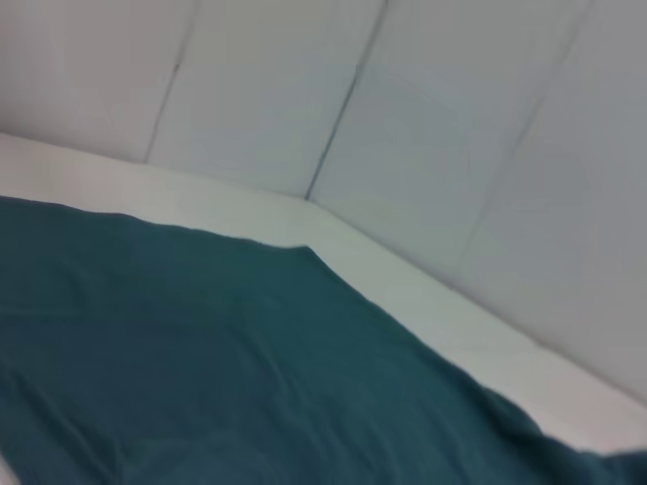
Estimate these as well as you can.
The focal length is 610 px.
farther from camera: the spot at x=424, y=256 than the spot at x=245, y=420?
yes

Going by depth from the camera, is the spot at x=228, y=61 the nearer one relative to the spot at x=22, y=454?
no

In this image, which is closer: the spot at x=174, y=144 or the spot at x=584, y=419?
the spot at x=584, y=419

